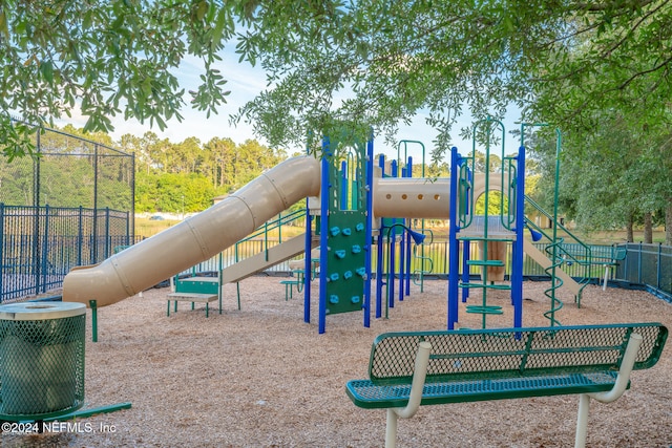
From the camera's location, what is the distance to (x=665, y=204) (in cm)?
1822

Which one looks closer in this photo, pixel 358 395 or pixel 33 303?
pixel 358 395

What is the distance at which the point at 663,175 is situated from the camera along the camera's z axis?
18000 millimetres

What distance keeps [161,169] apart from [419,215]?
52.2 metres

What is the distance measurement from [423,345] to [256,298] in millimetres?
9580

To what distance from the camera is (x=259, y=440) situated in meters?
4.21

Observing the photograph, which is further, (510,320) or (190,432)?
(510,320)

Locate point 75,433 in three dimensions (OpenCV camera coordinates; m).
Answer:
(-1.94, 1.56, 4.16)

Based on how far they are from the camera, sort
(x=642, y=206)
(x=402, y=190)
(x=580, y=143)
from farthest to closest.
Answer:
(x=642, y=206), (x=402, y=190), (x=580, y=143)

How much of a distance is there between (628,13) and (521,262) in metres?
3.91

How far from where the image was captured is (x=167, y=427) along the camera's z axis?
4.46 m

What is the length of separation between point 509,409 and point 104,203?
64.6 feet

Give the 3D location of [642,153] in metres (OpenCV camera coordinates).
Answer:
(9.21, -2.12, 16.88)

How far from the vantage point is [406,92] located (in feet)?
16.7

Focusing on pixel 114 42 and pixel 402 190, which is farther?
pixel 402 190

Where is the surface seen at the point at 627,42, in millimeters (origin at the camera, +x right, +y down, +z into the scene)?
(2578, -1607, 4961)

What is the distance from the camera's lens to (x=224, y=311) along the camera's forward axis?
34.4 ft

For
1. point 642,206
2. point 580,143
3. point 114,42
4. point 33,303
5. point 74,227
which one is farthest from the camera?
point 642,206

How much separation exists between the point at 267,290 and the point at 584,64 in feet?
32.3

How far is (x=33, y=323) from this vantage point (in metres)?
3.94

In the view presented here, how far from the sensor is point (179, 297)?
31.4ft

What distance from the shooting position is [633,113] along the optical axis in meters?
7.04

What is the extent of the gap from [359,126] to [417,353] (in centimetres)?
255
